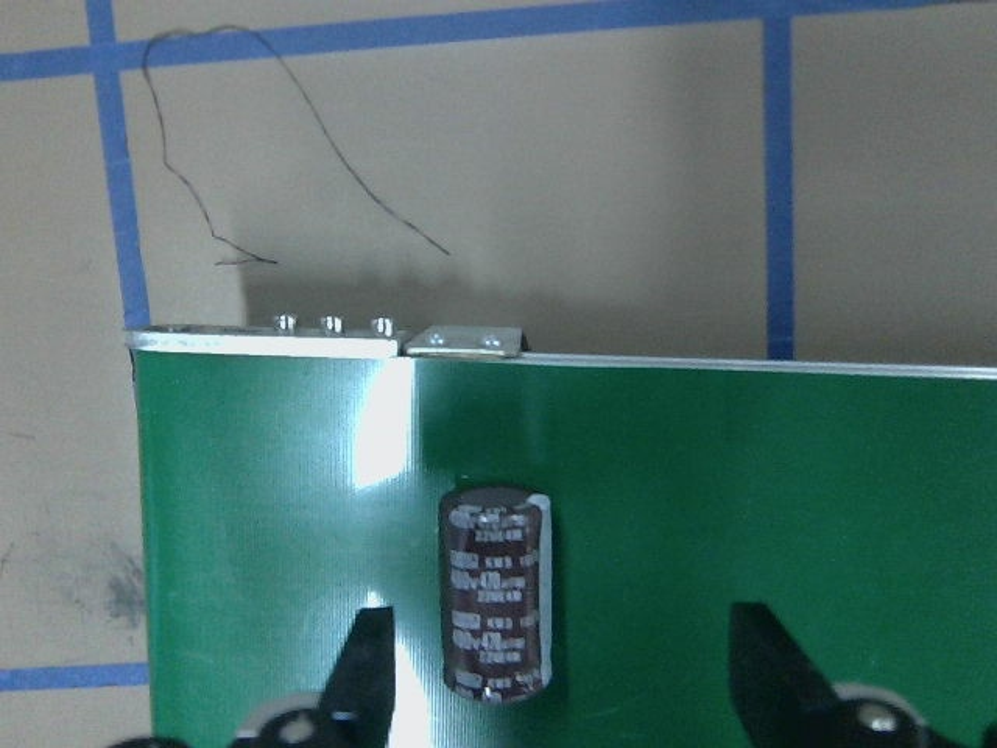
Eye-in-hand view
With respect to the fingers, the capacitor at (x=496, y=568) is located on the left.
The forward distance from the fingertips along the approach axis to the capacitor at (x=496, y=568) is 3.9 centimeters.
